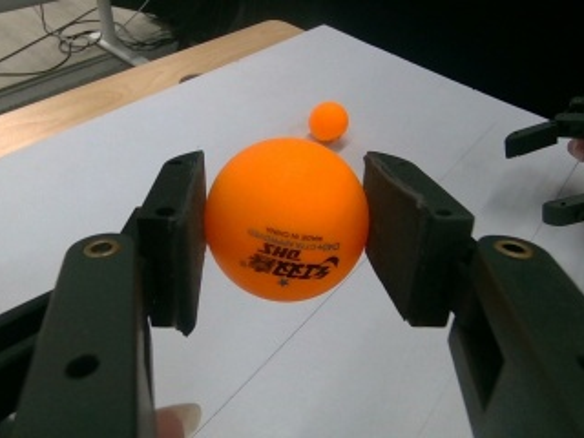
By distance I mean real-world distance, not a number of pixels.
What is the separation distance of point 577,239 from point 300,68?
361 mm

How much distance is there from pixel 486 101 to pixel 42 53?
2.06m

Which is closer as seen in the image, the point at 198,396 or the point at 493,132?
the point at 198,396

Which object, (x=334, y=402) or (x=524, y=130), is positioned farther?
(x=524, y=130)

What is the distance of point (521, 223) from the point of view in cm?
37.7

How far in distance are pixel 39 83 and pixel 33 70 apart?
133 millimetres

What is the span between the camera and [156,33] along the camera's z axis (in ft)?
6.85

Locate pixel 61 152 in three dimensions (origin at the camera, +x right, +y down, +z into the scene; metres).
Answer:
(-0.217, -0.063, 0.354)

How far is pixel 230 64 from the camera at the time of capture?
0.51 m

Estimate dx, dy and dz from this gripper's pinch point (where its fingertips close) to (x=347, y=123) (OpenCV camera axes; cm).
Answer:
(5.9, -9.1, 29.4)

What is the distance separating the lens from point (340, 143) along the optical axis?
42.2 cm

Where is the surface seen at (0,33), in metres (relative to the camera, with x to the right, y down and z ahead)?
(-1.497, -0.955, 1.902)

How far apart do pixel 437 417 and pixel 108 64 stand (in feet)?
6.72

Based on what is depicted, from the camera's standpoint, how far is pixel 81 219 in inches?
11.92

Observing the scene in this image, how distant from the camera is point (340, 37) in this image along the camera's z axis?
2.012ft

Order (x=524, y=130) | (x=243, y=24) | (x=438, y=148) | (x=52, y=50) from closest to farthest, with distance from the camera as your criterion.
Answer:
(x=524, y=130) < (x=438, y=148) < (x=243, y=24) < (x=52, y=50)

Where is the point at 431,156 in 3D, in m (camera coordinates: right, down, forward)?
(0.146, -0.066, 0.430)

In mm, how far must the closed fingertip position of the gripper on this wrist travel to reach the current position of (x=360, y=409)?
183

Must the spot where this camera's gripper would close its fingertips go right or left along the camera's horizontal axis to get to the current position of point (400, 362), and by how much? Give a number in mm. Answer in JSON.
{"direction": "right", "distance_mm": 75}

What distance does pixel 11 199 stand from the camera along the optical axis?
1.008 feet

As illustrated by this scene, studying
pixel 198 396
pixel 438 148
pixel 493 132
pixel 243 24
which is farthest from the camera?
pixel 243 24

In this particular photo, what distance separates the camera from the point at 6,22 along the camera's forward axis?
1.99m

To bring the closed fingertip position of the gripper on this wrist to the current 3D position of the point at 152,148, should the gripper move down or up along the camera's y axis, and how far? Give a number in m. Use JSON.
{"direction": "up", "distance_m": 0.064}

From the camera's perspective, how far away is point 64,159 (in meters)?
0.35

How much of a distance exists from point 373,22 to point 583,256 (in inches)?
41.74

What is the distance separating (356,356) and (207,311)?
103mm

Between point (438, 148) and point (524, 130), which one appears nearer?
point (524, 130)
